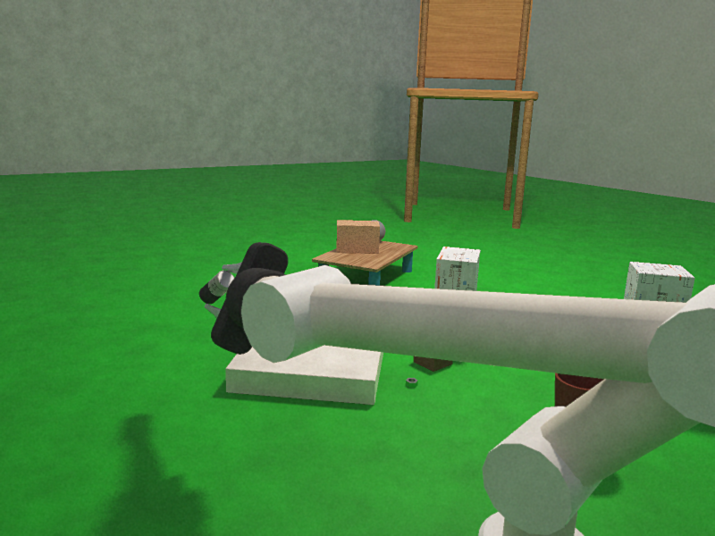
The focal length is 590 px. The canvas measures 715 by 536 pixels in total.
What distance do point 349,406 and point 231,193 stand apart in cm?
195.9

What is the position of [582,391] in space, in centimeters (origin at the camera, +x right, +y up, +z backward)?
(25.8, -14.2, -67.8)

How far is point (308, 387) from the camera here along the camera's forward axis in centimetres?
82.9

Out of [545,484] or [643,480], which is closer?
[545,484]

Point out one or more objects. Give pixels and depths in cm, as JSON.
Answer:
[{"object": "box", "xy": [357, 237], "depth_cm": 138.4}, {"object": "battery", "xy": [215, 287], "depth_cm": 76.6}]

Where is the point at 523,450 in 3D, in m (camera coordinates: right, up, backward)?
(0.131, -0.145, -0.468)

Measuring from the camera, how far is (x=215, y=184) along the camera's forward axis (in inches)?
113.36

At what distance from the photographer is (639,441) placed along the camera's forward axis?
423 mm

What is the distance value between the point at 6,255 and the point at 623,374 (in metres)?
1.558

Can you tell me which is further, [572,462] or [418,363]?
[418,363]

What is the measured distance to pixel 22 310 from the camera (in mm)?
1140

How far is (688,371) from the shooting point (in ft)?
1.234

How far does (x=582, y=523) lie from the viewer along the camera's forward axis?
602mm

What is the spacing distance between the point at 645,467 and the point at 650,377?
369mm

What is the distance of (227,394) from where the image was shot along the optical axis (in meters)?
0.842

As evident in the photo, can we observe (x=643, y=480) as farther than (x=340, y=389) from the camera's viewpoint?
No

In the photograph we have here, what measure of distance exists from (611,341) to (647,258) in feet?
4.771

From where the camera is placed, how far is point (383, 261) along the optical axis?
4.372 ft
